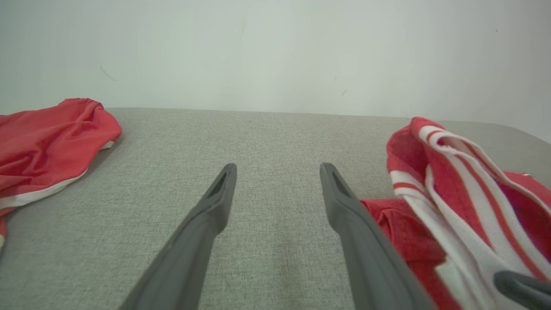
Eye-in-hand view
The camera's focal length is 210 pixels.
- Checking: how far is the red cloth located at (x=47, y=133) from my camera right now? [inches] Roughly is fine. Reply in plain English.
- Looking through the camera, the red cloth located at (x=47, y=133) is about 8 inches away.
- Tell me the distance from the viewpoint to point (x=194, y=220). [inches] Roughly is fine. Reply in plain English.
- The camera is separated from point (x=194, y=220) by 3 inches.
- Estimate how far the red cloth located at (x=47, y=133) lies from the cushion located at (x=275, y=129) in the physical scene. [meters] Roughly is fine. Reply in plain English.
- The vector from the cushion located at (x=275, y=129) to the red cloth located at (x=47, y=133) has a length of 0.25 meters.
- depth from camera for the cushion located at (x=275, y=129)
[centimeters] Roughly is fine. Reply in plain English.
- Along the camera's viewing axis, the cushion located at (x=275, y=129) is 31 centimeters out.
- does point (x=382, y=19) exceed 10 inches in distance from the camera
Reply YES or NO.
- YES.
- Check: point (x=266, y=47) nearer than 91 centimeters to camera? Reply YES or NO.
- YES.
